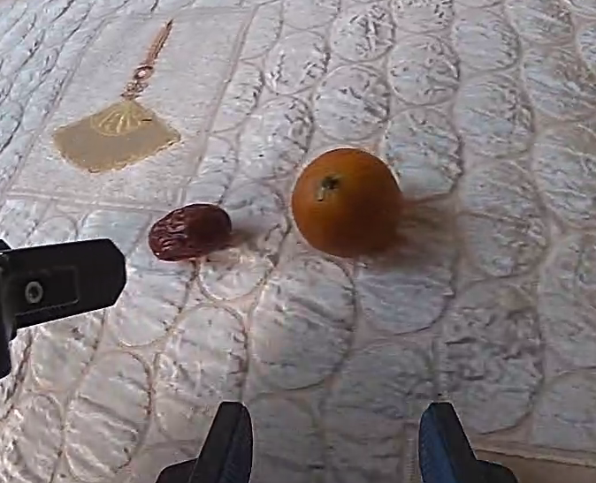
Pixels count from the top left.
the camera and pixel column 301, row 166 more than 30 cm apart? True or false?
false
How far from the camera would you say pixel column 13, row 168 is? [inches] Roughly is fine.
Its depth is about 10 in.
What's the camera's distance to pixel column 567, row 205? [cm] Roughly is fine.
Maybe 16 cm.
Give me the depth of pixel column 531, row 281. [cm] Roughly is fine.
Maybe 15 cm.
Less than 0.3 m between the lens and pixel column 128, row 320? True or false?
true
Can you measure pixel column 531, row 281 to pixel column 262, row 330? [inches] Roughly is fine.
3 in
